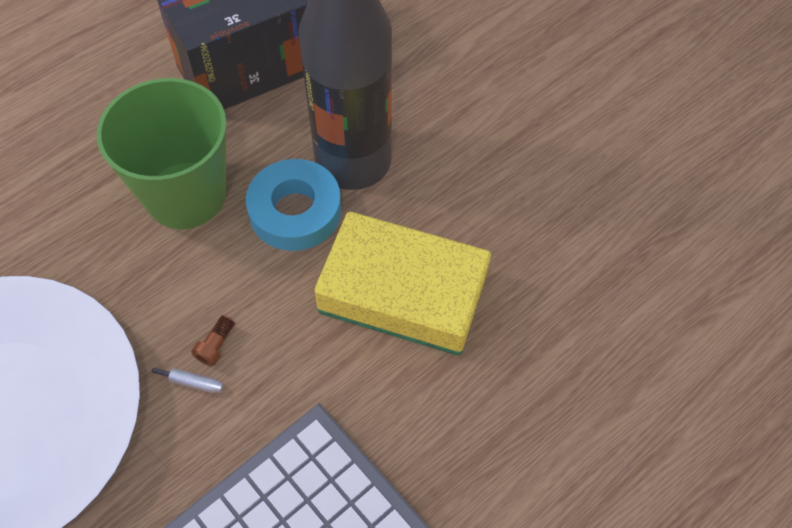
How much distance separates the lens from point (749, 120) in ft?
2.341

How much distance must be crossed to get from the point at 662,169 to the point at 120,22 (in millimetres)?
468

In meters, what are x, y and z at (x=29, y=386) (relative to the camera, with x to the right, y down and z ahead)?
(-0.245, 0.082, 0.594)

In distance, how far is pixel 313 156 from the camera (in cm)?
69.3

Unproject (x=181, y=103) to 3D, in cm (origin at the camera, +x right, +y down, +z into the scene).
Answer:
(-15.3, -11.5, 63.8)

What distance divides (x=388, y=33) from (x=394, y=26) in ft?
0.662

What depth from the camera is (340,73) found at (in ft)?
1.852

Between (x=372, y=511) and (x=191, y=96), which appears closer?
(x=372, y=511)

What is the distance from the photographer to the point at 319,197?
65.2 cm

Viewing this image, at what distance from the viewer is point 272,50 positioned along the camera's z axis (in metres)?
0.689

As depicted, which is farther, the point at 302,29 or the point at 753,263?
the point at 753,263

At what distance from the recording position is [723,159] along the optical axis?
694 mm

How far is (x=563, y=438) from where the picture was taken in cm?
58.3

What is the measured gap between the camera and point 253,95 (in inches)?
28.28

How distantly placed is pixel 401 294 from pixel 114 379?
0.645 ft

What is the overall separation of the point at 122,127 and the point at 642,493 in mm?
429

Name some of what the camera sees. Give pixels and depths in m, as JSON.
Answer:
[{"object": "cup", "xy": [167, 145], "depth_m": 0.667}, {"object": "sponge", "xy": [403, 282], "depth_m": 0.600}]

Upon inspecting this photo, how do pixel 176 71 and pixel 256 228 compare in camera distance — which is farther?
pixel 176 71
